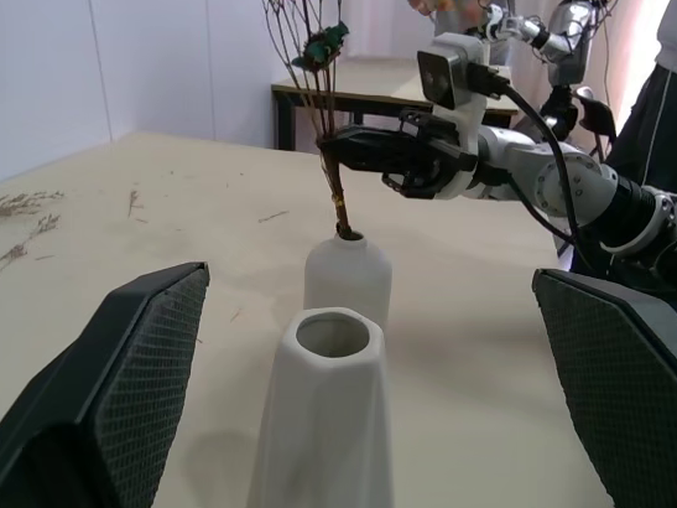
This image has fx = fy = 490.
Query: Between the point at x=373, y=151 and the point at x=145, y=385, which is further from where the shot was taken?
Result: point at x=373, y=151
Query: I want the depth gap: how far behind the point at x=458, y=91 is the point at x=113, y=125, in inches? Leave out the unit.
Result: 23.6
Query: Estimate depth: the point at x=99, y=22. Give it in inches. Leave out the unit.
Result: 34.3
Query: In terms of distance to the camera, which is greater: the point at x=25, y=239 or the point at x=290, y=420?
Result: point at x=25, y=239
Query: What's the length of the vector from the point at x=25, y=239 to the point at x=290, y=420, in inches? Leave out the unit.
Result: 20.3
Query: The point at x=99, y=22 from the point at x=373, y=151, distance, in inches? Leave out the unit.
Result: 30.5
